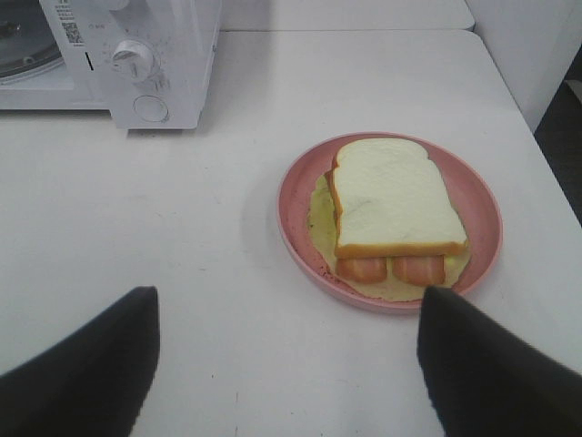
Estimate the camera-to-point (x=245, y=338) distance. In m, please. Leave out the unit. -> 0.378
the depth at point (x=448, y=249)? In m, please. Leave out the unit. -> 0.387
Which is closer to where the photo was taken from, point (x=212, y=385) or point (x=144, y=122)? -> point (x=212, y=385)
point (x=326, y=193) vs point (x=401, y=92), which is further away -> point (x=401, y=92)
